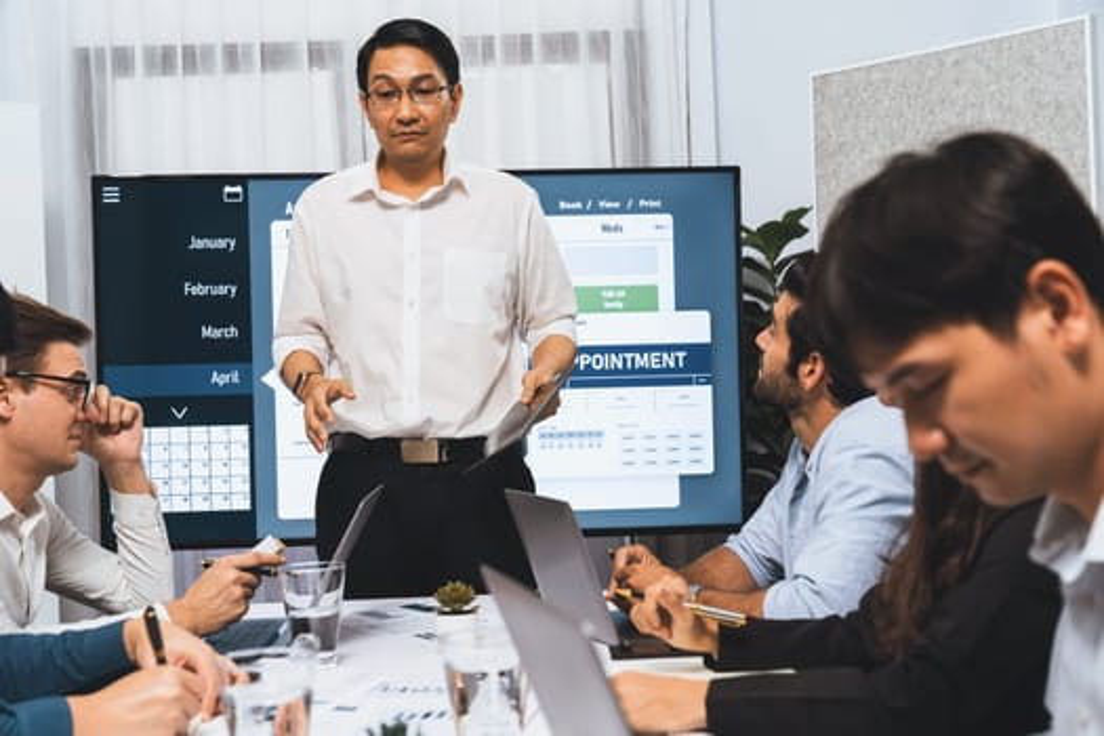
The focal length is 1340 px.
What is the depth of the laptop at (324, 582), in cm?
203.7
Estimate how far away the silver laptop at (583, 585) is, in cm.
178.0
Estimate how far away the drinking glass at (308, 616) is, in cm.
174.8
